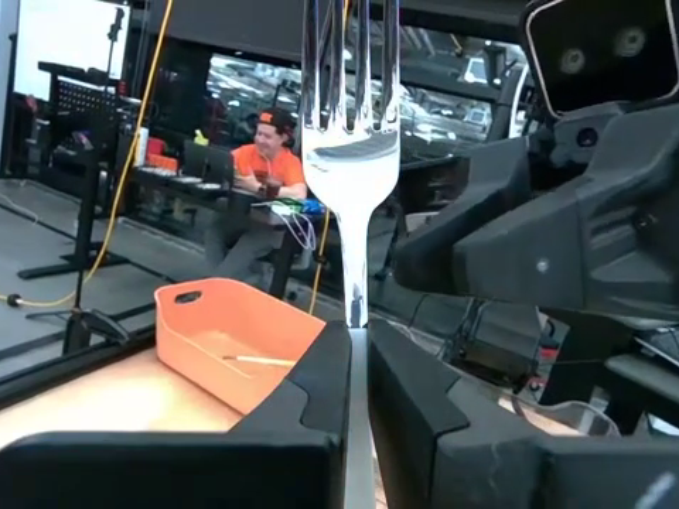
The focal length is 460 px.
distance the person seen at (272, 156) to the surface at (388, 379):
264 cm
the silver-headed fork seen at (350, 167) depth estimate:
11 cm
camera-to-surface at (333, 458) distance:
4 cm
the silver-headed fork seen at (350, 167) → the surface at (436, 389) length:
6 cm
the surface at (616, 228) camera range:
13 cm
